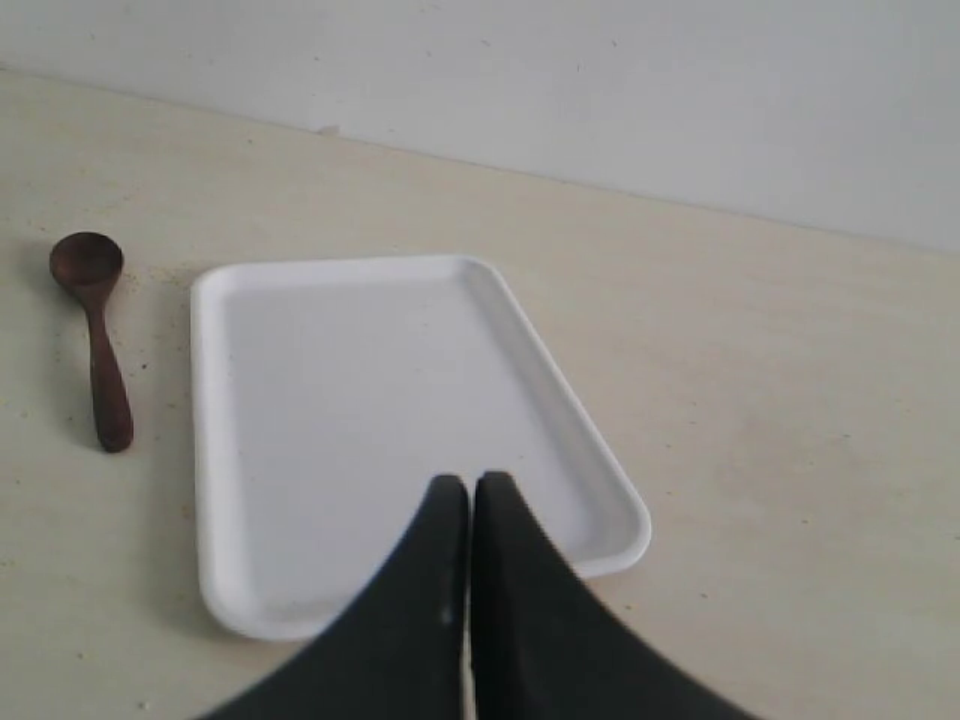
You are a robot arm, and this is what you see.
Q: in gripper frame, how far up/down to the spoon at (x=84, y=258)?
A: Down 4.5 centimetres
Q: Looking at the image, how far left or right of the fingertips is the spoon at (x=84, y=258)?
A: Left 23.2 centimetres
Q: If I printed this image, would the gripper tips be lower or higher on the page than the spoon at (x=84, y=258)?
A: Lower
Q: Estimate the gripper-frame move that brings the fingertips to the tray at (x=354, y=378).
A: Left 6.5 centimetres / down 9.9 centimetres / forward 27.7 centimetres
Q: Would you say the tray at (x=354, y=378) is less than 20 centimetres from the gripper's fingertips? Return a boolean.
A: False
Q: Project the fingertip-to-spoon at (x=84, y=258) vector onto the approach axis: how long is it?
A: 33.7 centimetres
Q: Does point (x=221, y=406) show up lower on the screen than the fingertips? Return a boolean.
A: False
